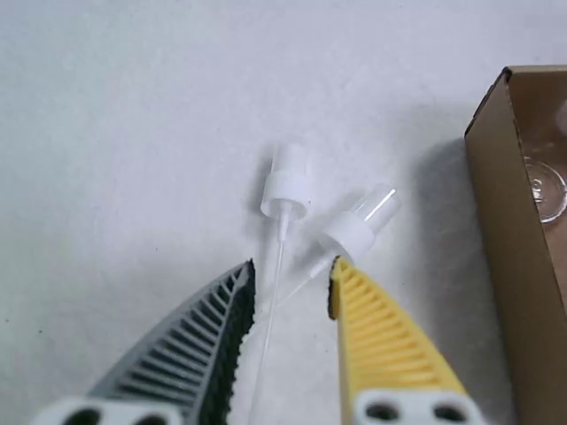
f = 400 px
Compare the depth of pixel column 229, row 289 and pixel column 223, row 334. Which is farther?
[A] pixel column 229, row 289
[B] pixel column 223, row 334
A
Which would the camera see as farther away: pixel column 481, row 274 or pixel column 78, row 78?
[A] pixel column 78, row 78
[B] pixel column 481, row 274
A
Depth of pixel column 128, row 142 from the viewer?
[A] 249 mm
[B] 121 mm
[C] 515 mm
A
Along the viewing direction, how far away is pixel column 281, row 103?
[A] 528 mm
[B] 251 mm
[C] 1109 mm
B
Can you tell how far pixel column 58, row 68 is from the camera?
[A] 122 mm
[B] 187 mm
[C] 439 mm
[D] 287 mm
D
